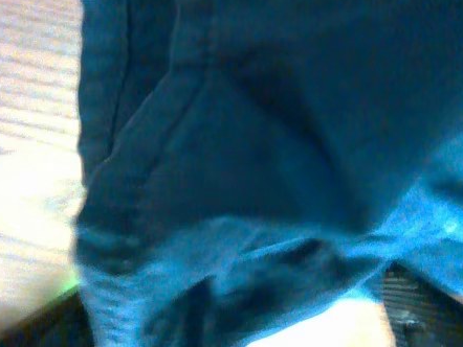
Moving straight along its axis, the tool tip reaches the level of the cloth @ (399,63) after 4.7 cm.
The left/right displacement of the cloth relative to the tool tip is 4.9 cm right.
